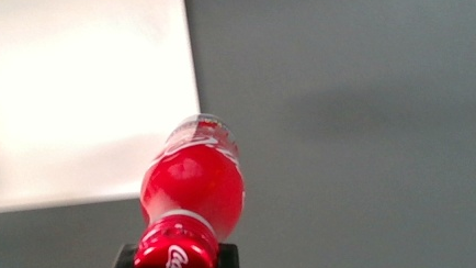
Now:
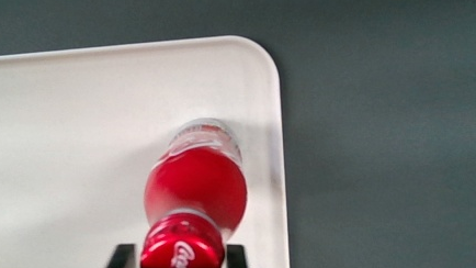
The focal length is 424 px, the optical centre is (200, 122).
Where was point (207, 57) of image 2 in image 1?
out of view
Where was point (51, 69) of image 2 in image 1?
out of view
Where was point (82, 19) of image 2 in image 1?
out of view
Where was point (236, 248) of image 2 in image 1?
on the gripper
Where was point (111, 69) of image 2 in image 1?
out of view
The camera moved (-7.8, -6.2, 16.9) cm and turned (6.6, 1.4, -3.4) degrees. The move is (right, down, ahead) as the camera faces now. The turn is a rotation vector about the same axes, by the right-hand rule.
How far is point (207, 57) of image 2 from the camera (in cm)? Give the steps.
Match in image 1: out of view, so can't triangulate
Depth ≈ 30.8 cm
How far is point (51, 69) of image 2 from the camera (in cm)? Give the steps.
Match in image 1: out of view, so can't triangulate
Depth ≈ 31.2 cm
